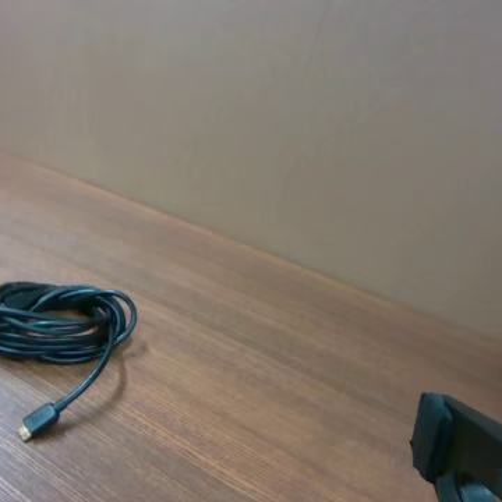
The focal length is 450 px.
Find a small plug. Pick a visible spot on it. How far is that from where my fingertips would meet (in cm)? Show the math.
Where the fingertips would meet: pixel (206, 415), depth ≈ 9.5 cm
Small plug: pixel (42, 417), depth ≈ 30.6 cm
Forward = object depth − fingertip depth = 30.6 − 9.5 = 21.1 cm
Right of the fingertips ≈ -11.2 cm
Down from the fingertips ≈ 7.9 cm
Total distance = √(forward² + right² + down²) = √(21.1² + (-11.2)² + 7.9²) = 25.2 cm
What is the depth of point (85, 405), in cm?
33.7
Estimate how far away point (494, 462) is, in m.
0.072
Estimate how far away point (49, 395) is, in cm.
33.9
